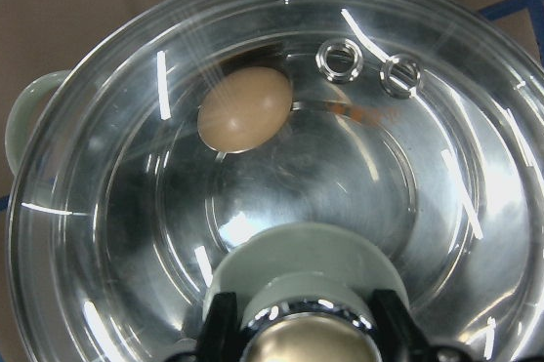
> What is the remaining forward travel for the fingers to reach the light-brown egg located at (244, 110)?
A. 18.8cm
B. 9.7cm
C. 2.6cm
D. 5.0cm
B
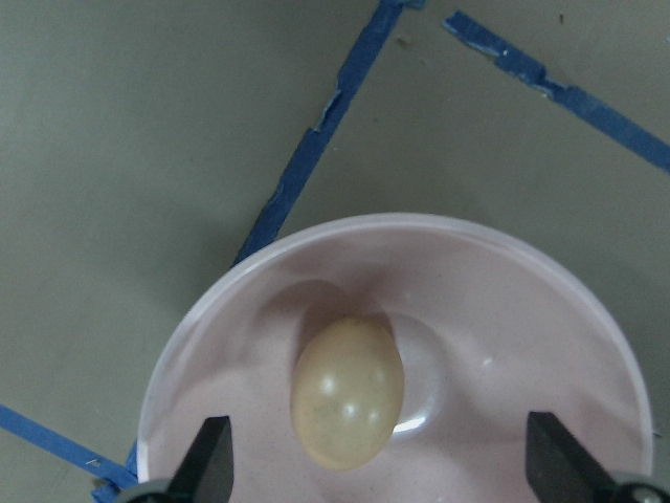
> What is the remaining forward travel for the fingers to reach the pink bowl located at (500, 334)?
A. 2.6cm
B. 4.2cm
A
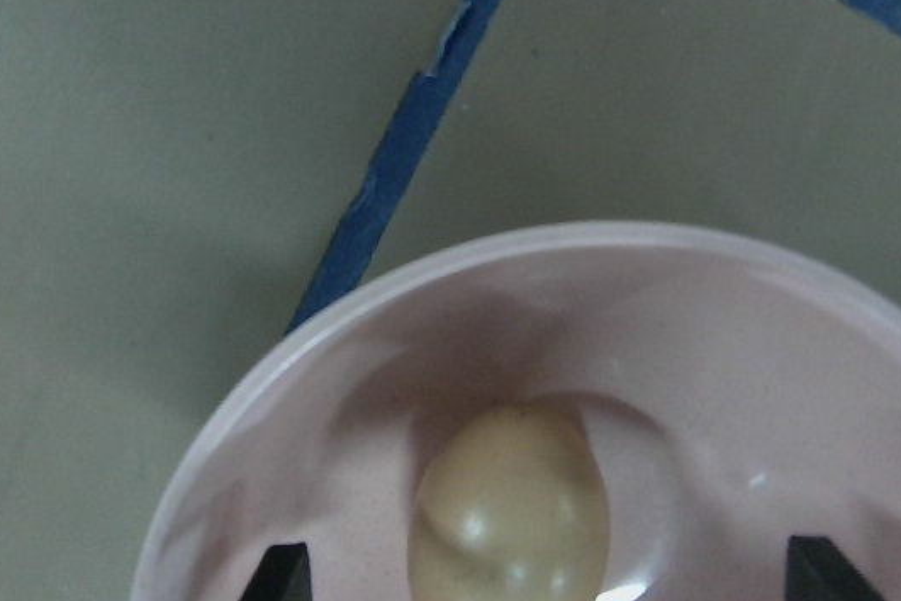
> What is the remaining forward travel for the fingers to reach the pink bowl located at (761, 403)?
0.8cm.
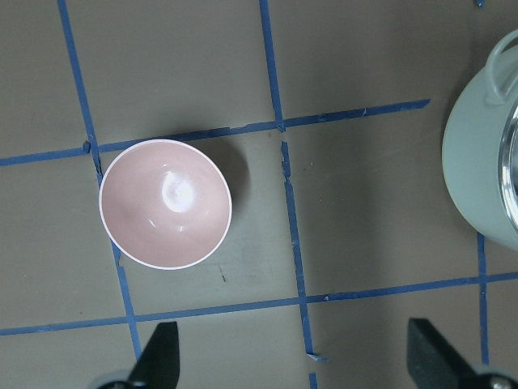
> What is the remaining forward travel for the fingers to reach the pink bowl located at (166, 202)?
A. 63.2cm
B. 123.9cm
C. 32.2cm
C
